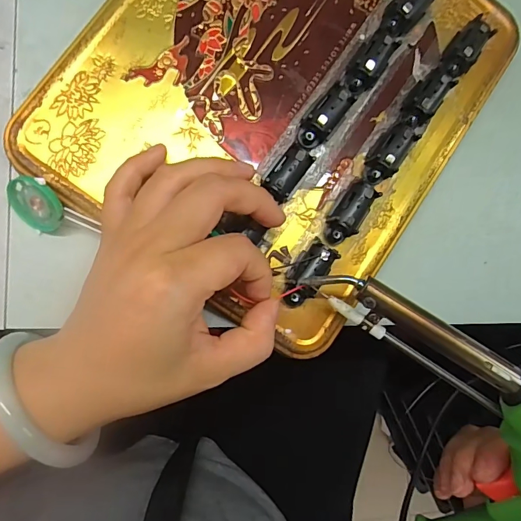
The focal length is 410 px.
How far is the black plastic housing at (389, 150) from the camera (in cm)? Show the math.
Opposite edges: (408, 124), (368, 182)
Actual span ≈ 3.7 cm
Span in pixels = √((408 - 368)² + (182 - 124)²) = 70 px
Distance from the camera = focal length × actual span / span in pixels = 410 × 3.7 / 70 = 21.7 cm
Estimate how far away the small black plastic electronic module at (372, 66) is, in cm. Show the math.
Opposite edges: (388, 34), (350, 91)
Actual span ≈ 3.7 cm
Span in pixels = √((388 - 350)² + (91 - 34)²) = 69 px
Distance from the camera = focal length × actual span / span in pixels = 410 × 3.7 / 69 = 22.0 cm
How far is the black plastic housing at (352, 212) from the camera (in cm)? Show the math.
Opposite edges: (370, 184), (328, 244)
Actual span ≈ 3.8 cm
Span in pixels = √((370 - 328)² + (244 - 184)²) = 73 px
Distance from the camera = focal length × actual span / span in pixels = 410 × 3.8 / 73 = 21.3 cm
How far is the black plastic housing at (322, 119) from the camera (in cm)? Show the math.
Opposite edges: (349, 91), (300, 145)
Actual span ≈ 3.8 cm
Span in pixels = √((349 - 300)² + (145 - 91)²) = 73 px
Distance from the camera = focal length × actual span / span in pixels = 410 × 3.8 / 73 = 21.3 cm
